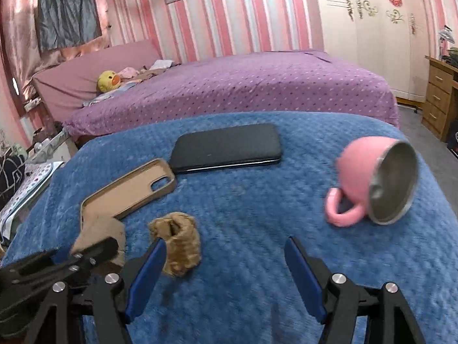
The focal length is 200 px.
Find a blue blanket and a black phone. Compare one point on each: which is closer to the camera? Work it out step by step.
Blue blanket: pixel (233, 326), depth ~ 11.5 cm
Black phone: pixel (251, 145), depth ~ 25.5 cm
Comparison: 11.5 < 25.5
Answer: blue blanket
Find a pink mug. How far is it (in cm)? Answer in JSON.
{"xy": [377, 168], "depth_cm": 11.9}
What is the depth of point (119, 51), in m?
1.696
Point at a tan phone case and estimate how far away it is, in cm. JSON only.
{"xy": [130, 192], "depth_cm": 25.0}
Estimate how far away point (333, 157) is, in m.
0.227
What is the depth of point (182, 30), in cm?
210.7
